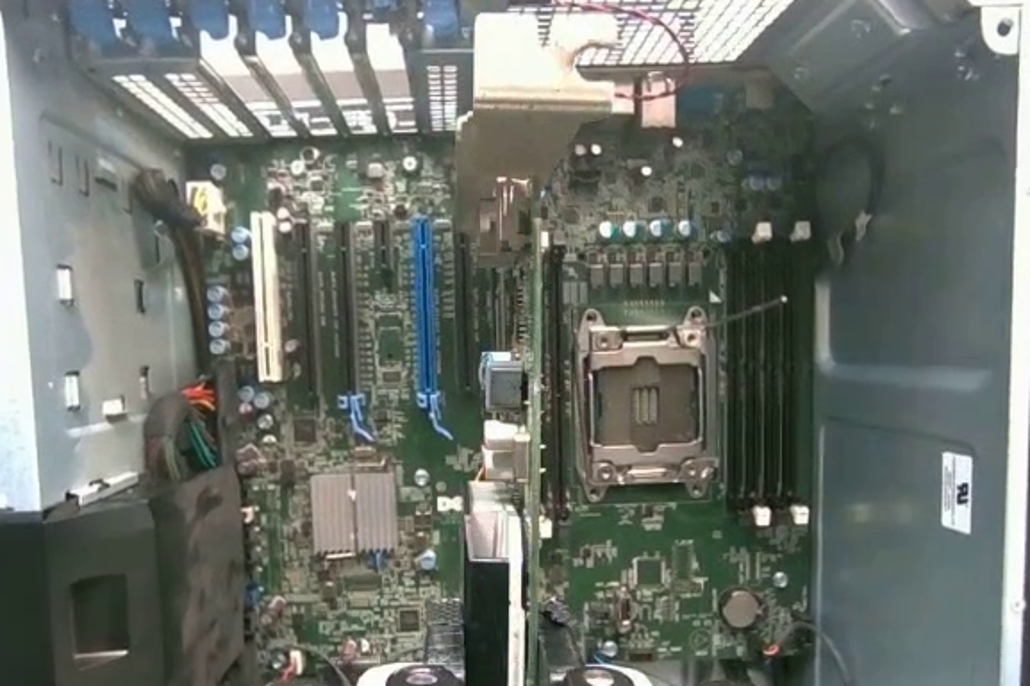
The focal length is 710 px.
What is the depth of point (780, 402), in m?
0.38
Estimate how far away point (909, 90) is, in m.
0.28
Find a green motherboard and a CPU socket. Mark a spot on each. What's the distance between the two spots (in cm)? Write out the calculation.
Green motherboard: pixel (666, 297), depth ≈ 37.3 cm
CPU socket: pixel (647, 388), depth ≈ 37.5 cm
Offset across the image ≈ 4.9 cm
Depth offset = 37.5 - 37.3 = 0.2 cm
Distance = sqrt(offset across the image^2 + depth offset^2) = sqrt(4.9^2 + 0.2^2) = 4.9 cm
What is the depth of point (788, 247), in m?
0.37
